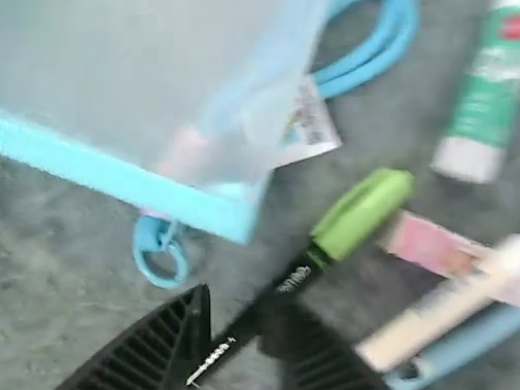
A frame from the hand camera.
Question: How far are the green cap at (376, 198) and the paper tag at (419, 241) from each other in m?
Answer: I get 0.022 metres.

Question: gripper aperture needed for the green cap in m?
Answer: 0.017 metres, roughly.

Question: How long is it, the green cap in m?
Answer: Roughly 0.041 metres.

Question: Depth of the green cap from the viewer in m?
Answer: About 0.170 metres from the camera.

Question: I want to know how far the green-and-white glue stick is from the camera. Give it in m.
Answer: It's about 0.161 metres away.

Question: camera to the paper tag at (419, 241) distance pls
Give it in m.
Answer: 0.169 metres.

